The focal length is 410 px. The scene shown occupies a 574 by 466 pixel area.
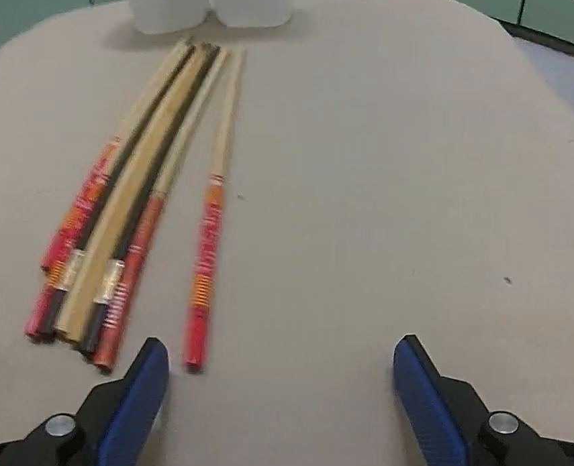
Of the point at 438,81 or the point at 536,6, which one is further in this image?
the point at 536,6

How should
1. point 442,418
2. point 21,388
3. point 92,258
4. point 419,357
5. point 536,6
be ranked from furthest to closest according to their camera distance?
point 536,6 > point 92,258 > point 21,388 > point 419,357 > point 442,418

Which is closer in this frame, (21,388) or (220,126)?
(21,388)

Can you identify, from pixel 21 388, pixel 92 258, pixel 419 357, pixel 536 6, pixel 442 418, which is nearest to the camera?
pixel 442 418

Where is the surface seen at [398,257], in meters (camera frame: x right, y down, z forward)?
(0.043, 0.010, 0.156)

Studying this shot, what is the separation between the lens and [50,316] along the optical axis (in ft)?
0.457

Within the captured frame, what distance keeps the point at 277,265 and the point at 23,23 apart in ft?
5.159

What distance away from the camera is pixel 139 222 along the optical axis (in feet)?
0.555

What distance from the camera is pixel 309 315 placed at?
141 mm

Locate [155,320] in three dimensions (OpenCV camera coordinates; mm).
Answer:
(-48, 32, 142)

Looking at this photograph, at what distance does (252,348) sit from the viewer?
0.439ft

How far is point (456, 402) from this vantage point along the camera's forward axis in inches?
3.19

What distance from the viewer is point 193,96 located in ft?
0.779

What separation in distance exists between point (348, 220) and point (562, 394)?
0.360 ft

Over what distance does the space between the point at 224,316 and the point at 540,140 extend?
0.200 meters

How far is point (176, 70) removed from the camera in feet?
0.869

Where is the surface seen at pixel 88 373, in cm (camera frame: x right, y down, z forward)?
(-7.0, 5.0, 12.8)

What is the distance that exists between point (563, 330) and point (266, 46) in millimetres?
263

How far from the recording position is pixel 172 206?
0.587ft

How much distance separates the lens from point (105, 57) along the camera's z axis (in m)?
0.299

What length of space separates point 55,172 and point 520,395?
242 millimetres

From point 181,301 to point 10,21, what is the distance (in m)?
1.538

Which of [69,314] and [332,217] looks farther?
[332,217]
